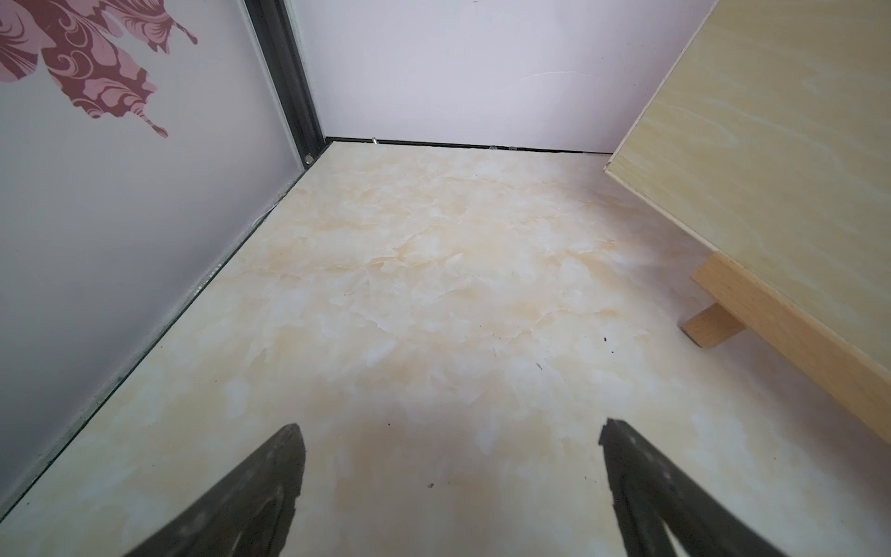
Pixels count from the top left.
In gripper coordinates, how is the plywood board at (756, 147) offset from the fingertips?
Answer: 17.5 cm to the right, 6.5 cm up, 12.4 cm forward
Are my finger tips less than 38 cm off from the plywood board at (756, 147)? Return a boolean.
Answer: True
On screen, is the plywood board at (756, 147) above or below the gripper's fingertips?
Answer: Above
